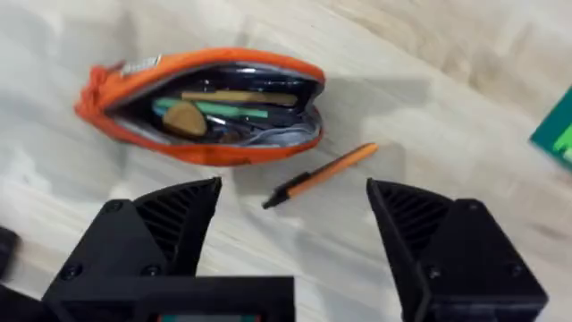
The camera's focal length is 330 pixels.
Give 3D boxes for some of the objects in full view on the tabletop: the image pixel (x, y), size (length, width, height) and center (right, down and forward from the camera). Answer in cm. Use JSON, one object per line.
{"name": "orange pencil case", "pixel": [118, 100], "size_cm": [20.2, 9.0, 10.4], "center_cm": [-6.7, -4.8, 30.4]}

